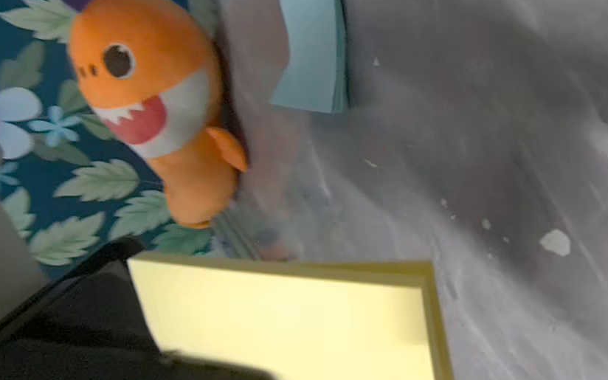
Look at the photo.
Relative to the camera, the spot at pixel (460, 354) is deeper than the spot at pixel (525, 184) by 6.6 cm.
Measured from the camera, the closer of the spot at pixel (336, 316) and the spot at pixel (143, 339) is the spot at pixel (336, 316).
The spot at pixel (510, 237) sits 17.0 cm from the camera.
Of the spot at pixel (196, 76) and the spot at pixel (584, 21), the one farther from the camera is the spot at pixel (196, 76).
